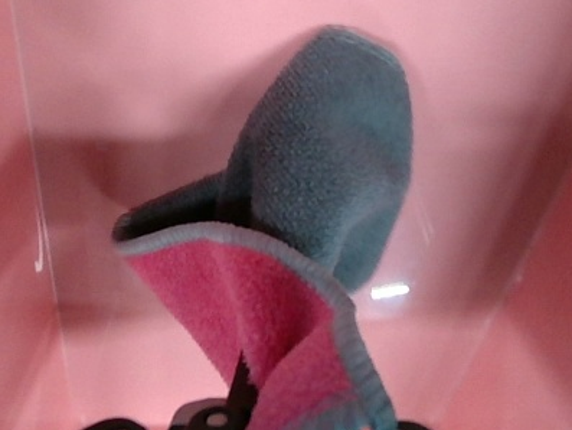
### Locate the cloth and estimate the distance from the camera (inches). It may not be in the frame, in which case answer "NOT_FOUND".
(332, 152), 6.9 inches

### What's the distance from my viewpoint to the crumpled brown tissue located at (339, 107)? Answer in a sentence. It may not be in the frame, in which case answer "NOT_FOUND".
NOT_FOUND

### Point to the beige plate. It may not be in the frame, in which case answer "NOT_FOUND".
NOT_FOUND

